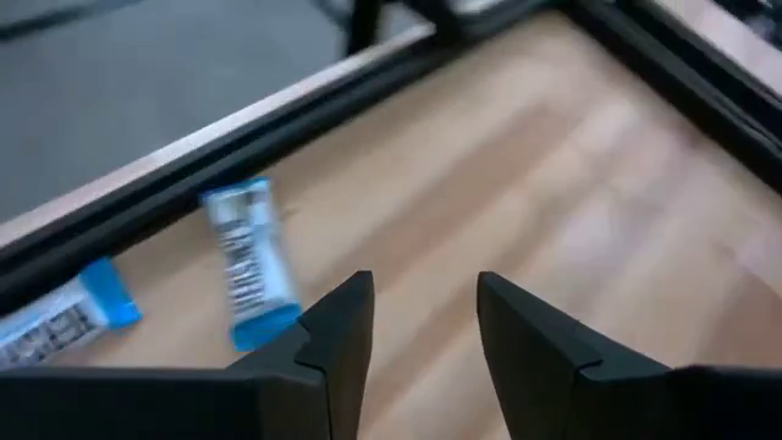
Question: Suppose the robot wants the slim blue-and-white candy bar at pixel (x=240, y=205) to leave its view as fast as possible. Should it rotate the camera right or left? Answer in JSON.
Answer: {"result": "right"}

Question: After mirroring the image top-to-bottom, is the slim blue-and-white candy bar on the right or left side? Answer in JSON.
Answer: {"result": "left"}

